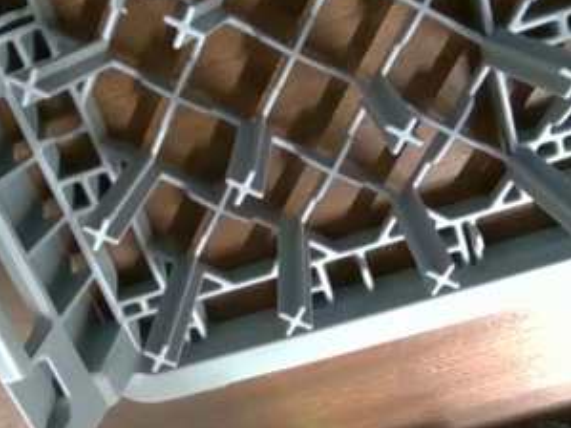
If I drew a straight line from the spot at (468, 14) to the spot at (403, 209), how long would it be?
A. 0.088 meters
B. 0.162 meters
A
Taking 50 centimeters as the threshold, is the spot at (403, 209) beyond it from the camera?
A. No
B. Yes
A
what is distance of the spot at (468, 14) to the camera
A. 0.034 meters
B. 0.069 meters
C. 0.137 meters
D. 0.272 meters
D
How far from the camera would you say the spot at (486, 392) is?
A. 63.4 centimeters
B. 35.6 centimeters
B
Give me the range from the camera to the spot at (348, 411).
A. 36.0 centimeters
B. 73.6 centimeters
A
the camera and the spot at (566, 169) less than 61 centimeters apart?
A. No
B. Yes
B
